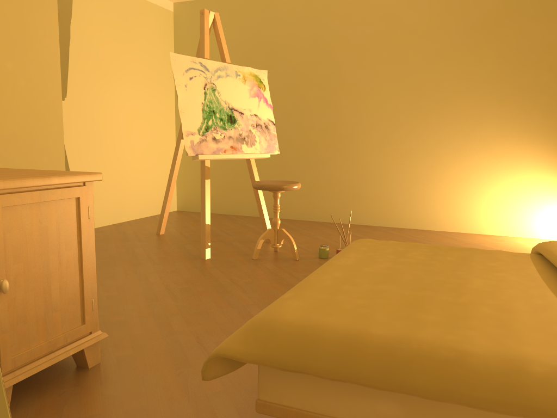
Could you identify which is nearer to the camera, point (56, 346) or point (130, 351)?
point (56, 346)

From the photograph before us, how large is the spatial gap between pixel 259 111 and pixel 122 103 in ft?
5.48

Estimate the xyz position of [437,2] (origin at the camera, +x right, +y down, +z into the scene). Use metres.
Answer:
(1.47, -1.90, 4.45)

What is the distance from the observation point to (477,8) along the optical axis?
4.33m

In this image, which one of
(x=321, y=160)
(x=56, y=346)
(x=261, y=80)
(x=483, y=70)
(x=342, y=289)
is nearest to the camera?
(x=342, y=289)

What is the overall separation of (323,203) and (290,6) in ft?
6.79

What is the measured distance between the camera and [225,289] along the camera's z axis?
2.76 m

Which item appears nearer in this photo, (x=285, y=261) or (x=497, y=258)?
(x=497, y=258)

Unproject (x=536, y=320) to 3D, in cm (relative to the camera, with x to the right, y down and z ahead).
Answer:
(61, 27, 115)

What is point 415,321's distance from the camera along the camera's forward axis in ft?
3.68

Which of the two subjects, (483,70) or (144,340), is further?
(483,70)

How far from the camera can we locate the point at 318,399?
113 cm

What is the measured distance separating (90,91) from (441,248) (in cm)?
370

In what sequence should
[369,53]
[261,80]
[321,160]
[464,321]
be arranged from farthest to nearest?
[321,160], [369,53], [261,80], [464,321]

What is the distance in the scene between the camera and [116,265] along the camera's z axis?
3239 mm

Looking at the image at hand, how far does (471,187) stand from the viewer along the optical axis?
453cm

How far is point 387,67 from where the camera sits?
4694 mm

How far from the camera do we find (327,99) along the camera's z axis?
496 centimetres

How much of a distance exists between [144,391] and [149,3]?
4.59 metres

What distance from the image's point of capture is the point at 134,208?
16.8ft

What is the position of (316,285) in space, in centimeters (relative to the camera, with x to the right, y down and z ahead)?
(11, 22, 140)

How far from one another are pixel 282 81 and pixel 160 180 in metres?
1.77

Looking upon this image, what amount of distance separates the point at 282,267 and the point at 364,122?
2195 mm
